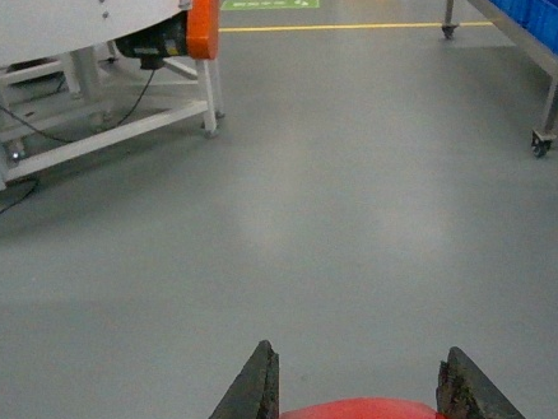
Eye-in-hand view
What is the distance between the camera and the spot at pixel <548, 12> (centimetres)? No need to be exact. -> 198
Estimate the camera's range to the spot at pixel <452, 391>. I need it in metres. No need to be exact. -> 0.09
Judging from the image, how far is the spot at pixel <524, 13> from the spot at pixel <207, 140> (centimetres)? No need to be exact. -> 151
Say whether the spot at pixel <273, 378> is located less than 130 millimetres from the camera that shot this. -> Yep.
